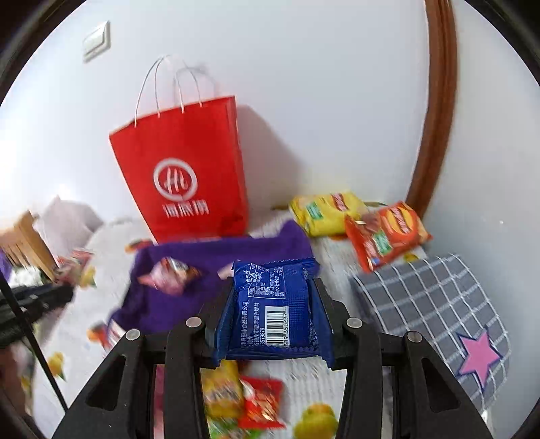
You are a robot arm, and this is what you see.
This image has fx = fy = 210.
Operator: In this image, which is closer: the blue snack packet at pixel 275,307 or the grey checked cloth at pixel 435,304?
Robot: blue snack packet
Operator: What is the depth value of the purple cloth at pixel 216,256? Give it in cm. Round it.
Robot: 38
Operator: Depth of the orange-red packet at pixel 385,232 from the viewer? Give it in cm. Round it.
Robot: 35
Operator: How far away does the yellow packet at pixel 323,210 sit from the point where this was shot? Give it in cm. Round it.
Robot: 42
Operator: Find the distance between the grey checked cloth at pixel 435,304 and the orange-red packet at pixel 385,232. Give it in cm. Round it.
Robot: 17
Operator: Tell me how far into the scene the point at 417,123 sits, measured from the camera. Give it in cm. Round it.
Robot: 39
